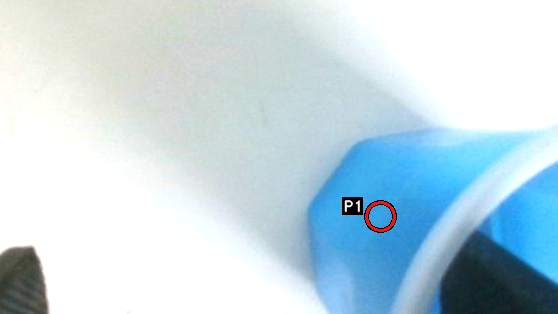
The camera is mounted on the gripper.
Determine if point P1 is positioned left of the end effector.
No
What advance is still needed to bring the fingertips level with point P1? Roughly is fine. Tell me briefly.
About 28 mm, forward only.
